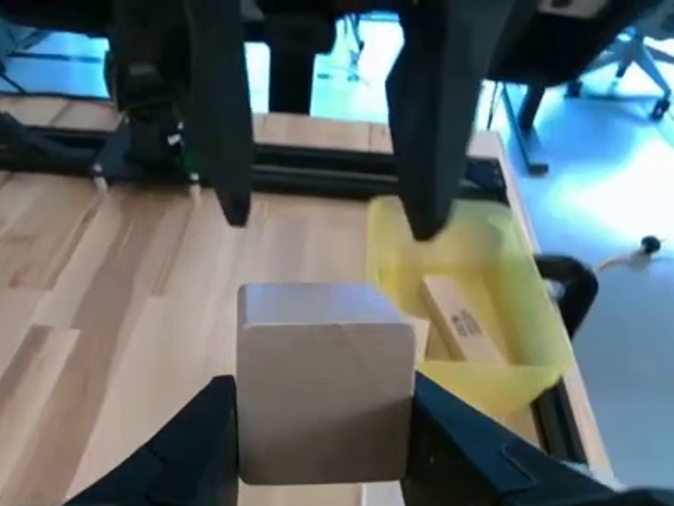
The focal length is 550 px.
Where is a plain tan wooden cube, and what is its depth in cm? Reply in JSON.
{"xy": [326, 395], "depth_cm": 9.2}
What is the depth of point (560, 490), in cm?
6.1
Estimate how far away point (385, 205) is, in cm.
48.5
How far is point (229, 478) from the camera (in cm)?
9.3
